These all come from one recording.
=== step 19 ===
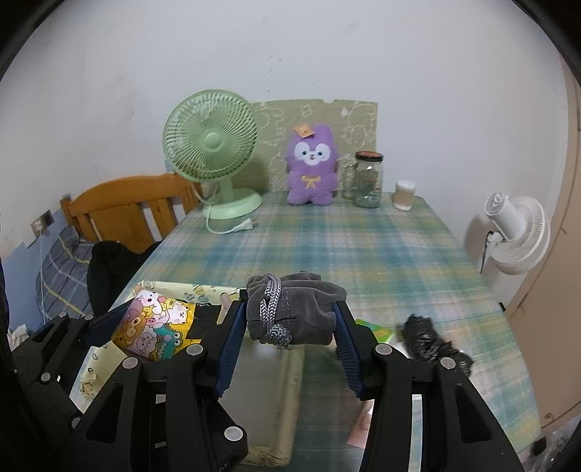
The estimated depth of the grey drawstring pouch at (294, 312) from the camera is 11.0 cm.
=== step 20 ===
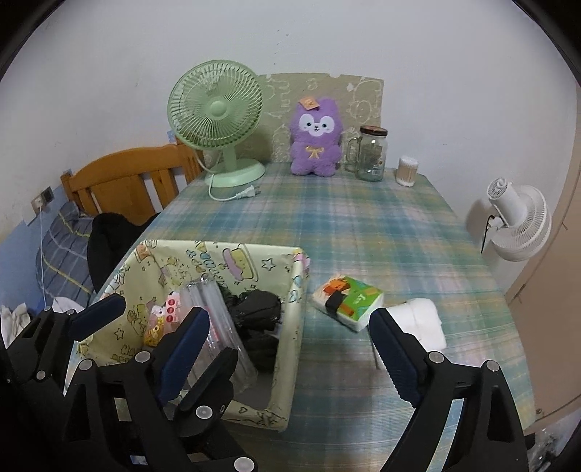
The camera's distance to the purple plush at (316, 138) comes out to 51.2 cm.
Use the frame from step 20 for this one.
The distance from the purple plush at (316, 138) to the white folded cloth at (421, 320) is 47.4 cm.
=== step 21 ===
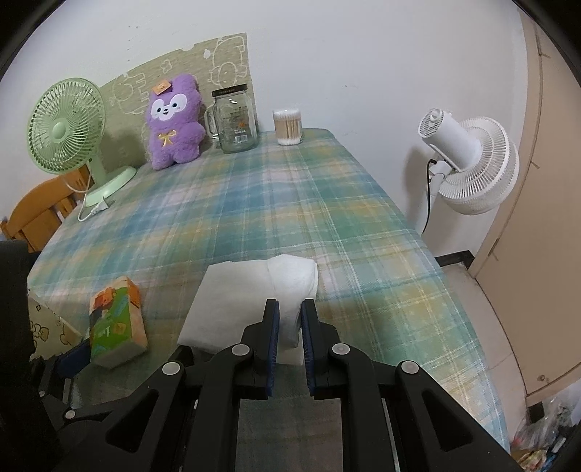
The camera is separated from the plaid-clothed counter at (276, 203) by 26.2 cm.
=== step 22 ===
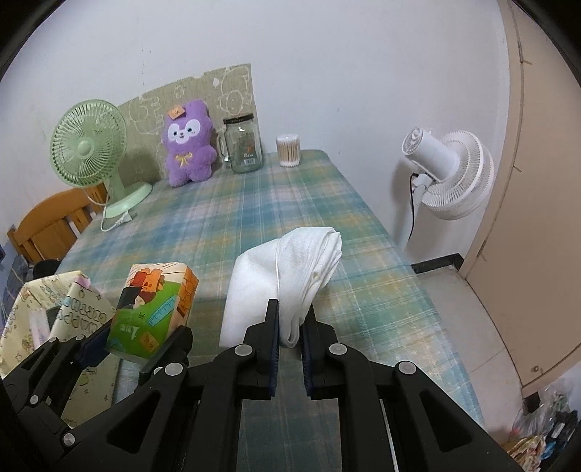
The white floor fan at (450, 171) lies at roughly 46.8 cm from the camera.
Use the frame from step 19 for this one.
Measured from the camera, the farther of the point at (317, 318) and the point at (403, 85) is the point at (403, 85).
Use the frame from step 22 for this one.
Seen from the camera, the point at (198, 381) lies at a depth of 6.5 cm.
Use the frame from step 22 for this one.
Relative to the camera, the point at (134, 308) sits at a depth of 11.7 cm.
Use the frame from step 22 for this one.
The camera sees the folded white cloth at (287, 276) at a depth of 12.1 cm.
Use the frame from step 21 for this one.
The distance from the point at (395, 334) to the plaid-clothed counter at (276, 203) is 19.1 cm.
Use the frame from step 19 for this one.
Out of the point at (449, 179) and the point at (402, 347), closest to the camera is the point at (402, 347).
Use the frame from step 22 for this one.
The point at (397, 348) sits 17.6 cm from the camera.
